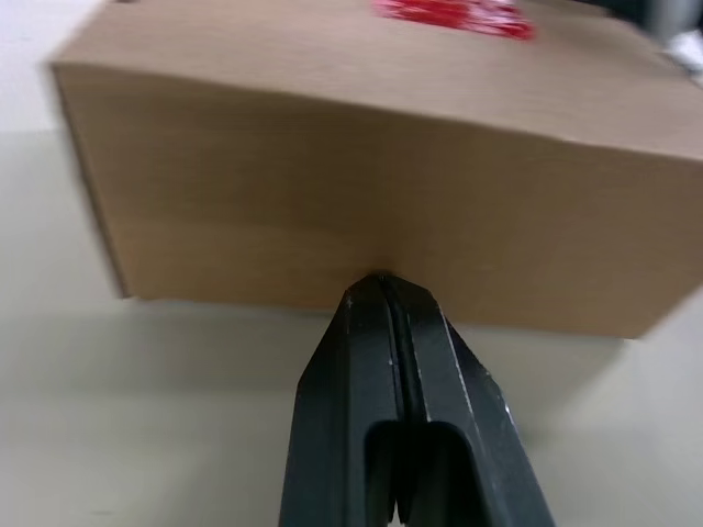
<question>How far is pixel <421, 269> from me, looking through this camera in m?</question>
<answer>The distance between the camera and pixel <421, 269> comes out to 0.092 m.</answer>
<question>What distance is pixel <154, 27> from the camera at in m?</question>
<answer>From where the picture was taken, pixel <154, 27> is about 0.073 m away.</answer>
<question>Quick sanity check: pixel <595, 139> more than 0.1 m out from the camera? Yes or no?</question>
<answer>No</answer>
